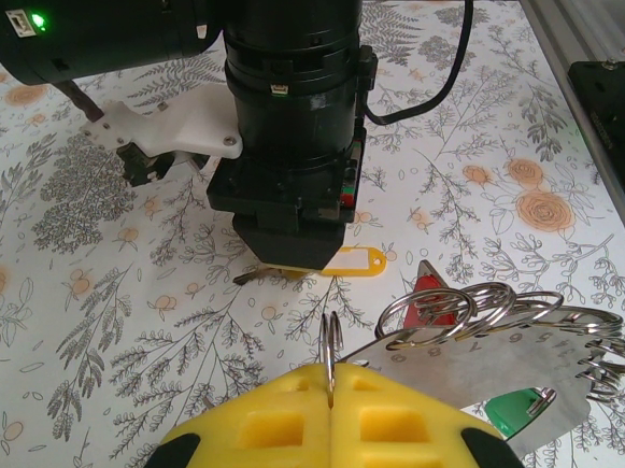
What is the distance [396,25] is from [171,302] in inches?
15.85

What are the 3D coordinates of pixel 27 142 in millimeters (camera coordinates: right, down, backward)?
(-259, -83, -383)

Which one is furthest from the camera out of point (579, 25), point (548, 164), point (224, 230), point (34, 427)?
point (579, 25)

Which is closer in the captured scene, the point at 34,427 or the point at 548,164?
the point at 34,427

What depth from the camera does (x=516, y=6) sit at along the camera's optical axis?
0.50 m

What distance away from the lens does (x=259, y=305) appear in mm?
267

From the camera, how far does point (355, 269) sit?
27.6cm

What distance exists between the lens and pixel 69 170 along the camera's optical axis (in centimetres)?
35.6

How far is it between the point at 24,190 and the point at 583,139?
46.6cm

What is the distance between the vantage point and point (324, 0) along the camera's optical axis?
0.14 metres

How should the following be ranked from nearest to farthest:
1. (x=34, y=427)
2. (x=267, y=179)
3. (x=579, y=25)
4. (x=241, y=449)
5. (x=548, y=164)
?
(x=241, y=449) → (x=267, y=179) → (x=34, y=427) → (x=548, y=164) → (x=579, y=25)

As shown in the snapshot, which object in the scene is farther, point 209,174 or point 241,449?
point 209,174

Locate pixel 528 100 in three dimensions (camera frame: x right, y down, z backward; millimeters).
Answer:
(201, -124, -381)

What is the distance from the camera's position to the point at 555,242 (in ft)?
0.93

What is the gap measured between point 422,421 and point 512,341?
49 millimetres

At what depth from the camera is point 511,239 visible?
11.26 inches

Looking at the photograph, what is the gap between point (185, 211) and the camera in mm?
319

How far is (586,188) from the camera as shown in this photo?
0.31m

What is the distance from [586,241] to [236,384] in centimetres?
24.9

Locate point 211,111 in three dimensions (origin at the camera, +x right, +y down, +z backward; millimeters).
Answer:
(-46, -57, -193)

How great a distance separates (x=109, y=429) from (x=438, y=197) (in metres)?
0.26

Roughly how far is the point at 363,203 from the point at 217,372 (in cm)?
15.5

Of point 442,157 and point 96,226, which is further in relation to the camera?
point 442,157
